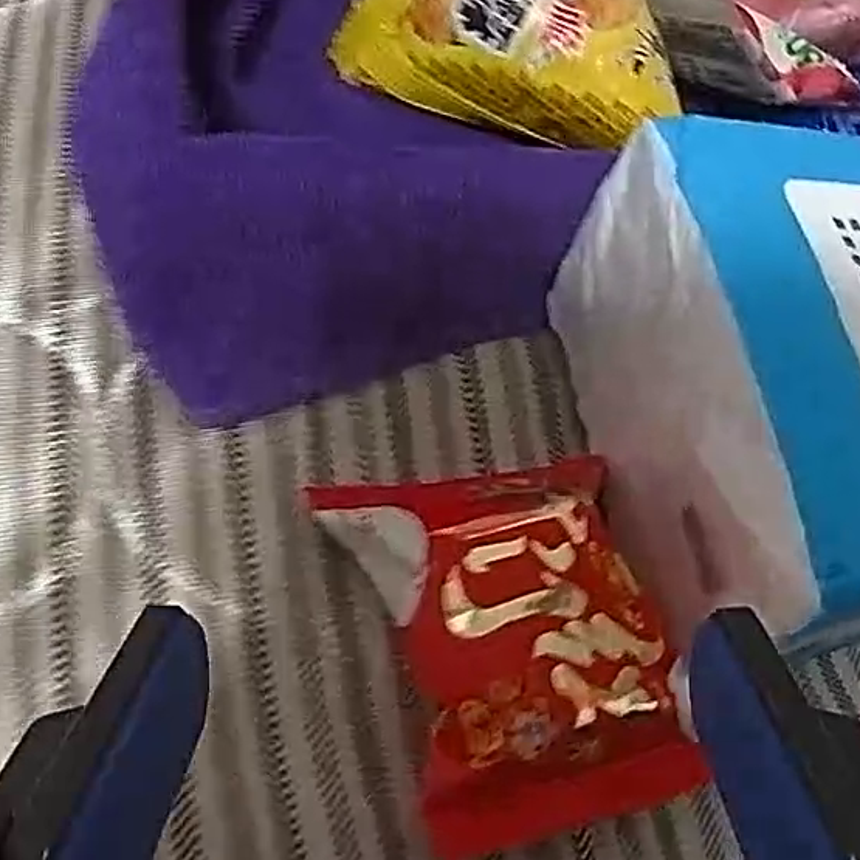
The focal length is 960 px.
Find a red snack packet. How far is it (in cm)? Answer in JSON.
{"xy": [532, 643], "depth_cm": 14.0}
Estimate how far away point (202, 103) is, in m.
0.17
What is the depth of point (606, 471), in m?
0.18
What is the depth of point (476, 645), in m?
0.14
